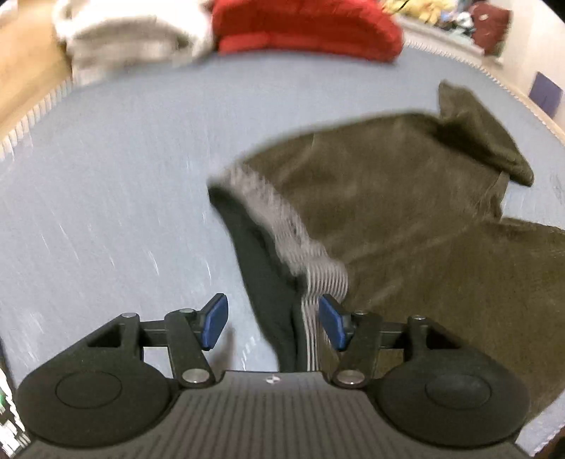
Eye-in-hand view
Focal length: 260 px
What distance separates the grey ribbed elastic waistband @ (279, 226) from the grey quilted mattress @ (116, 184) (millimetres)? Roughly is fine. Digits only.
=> 241
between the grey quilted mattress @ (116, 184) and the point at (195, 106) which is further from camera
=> point at (195, 106)
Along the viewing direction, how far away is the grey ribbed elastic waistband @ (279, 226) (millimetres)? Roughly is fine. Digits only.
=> 234
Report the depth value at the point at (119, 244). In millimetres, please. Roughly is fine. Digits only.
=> 252
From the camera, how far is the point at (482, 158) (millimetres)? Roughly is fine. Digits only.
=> 338
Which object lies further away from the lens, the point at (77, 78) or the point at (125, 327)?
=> point at (77, 78)
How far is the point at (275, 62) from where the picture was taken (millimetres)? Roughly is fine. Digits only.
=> 597
